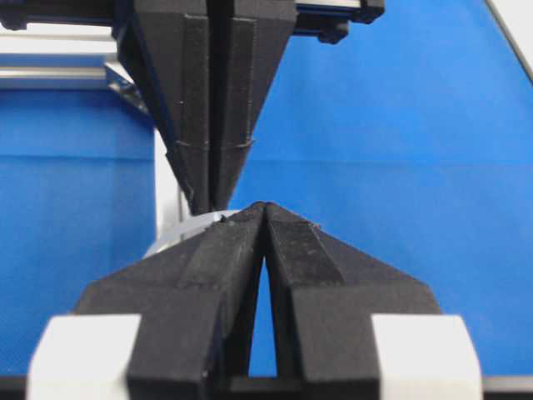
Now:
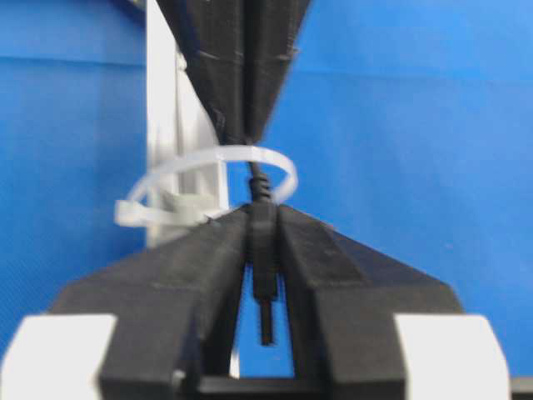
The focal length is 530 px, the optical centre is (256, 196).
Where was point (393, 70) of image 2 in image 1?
[357, 157]
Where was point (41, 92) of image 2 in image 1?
[63, 182]
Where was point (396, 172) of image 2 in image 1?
[363, 239]
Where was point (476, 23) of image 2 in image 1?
[426, 117]
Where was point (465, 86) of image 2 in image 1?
[419, 168]
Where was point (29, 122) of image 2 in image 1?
[53, 207]
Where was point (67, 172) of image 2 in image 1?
[85, 246]
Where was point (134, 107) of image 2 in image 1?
[140, 192]
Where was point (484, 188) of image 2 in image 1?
[439, 251]
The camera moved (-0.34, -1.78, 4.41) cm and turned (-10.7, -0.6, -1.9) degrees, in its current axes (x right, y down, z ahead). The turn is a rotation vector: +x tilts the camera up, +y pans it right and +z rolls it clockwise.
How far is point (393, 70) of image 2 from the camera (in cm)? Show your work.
Match in image 1: (357, 157)
Lens distortion: small
Corrected for the turn = (357, 157) rotated by (10.7, 0.6, 1.9) degrees = (369, 58)
Parallax in x = 369 - 393 = -24 px
Pixels from centre = 369 - 256 = 113 px
Depth = (focal length × move right - pixels from centre × move ahead) / parallax = (530 × (-0.34) - 113 × 4.41) / (-24) = (-180.2 - 498.33) / (-24) = -678.53 / (-24) = 28.3 cm
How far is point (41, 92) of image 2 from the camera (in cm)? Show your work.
Match in image 1: (63, 182)
Lens distortion: small
Corrected for the turn = (63, 182) rotated by (10.7, 0.6, 1.9) degrees = (67, 75)
Parallax in x = 67 - 41 = 26 px
Pixels from centre = 67 - 256 = -189 px
Depth = (focal length × move right - pixels from centre × move ahead) / parallax = (530 × (-0.34) - (-189) × 4.41) / 26 = (-180.2 - (-833.49)) / 26 = 653.29 / 26 = 25.1 cm
